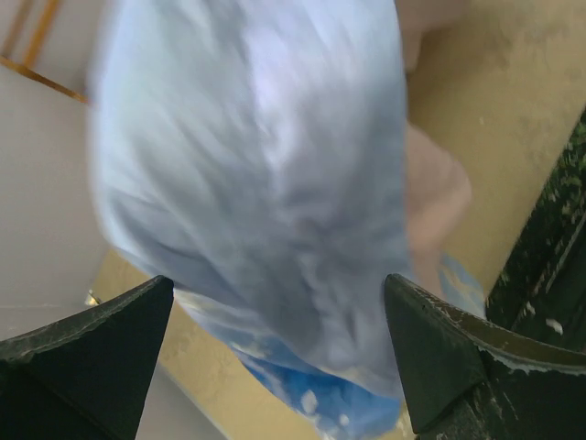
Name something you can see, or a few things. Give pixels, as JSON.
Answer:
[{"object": "blurred pillowcase", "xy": [265, 184]}]

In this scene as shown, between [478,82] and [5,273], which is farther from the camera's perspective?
[5,273]

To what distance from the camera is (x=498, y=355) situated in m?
0.068

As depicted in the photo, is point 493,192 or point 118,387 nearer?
point 118,387

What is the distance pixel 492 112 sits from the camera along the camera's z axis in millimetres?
457

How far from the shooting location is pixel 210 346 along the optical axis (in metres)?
0.606

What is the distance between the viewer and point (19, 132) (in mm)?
584

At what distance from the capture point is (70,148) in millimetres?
653

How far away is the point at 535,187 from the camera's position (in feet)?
1.383

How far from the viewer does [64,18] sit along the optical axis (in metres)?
0.570

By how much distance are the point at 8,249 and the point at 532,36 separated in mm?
894

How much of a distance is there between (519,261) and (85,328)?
457 millimetres

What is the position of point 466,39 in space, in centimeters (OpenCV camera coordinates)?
(23.3, -25.2, 48.5)

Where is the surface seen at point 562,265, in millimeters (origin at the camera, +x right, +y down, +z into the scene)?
(297, 47, 394)

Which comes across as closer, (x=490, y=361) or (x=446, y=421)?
(x=490, y=361)

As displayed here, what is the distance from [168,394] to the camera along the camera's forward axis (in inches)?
24.59

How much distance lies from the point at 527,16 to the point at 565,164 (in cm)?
20.3

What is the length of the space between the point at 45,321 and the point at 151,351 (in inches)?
29.10
